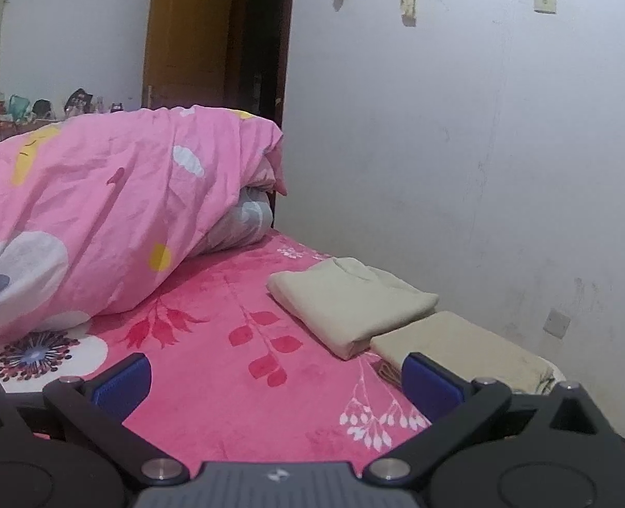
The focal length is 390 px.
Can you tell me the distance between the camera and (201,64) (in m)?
2.27

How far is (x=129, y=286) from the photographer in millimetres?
576

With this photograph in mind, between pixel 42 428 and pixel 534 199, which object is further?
pixel 534 199

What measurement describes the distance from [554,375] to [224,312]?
56.8 centimetres

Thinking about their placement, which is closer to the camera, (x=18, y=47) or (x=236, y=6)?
(x=18, y=47)

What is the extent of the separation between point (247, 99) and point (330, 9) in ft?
3.53

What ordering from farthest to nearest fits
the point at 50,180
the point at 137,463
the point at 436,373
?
the point at 50,180 → the point at 436,373 → the point at 137,463

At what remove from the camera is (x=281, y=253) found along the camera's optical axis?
929 mm

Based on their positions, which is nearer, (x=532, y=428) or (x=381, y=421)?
(x=532, y=428)

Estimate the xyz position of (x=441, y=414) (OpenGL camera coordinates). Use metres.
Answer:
(0.043, -0.051, -0.113)

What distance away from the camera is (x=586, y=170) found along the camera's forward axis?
0.99 m

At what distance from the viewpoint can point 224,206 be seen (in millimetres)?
803

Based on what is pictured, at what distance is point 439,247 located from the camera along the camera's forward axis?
148.7 cm

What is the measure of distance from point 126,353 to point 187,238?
0.929 ft

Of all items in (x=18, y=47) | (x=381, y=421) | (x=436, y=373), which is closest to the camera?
(x=436, y=373)

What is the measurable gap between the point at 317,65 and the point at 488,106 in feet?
3.11

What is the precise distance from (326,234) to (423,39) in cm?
106.0

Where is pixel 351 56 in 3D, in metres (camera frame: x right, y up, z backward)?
(0.196, 0.919, -1.640)

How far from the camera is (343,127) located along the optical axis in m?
1.77

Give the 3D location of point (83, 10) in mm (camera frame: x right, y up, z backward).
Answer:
(-1393, 1574, -1772)

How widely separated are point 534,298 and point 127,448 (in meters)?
1.41

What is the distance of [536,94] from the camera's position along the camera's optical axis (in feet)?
3.51

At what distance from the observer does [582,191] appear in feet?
3.34
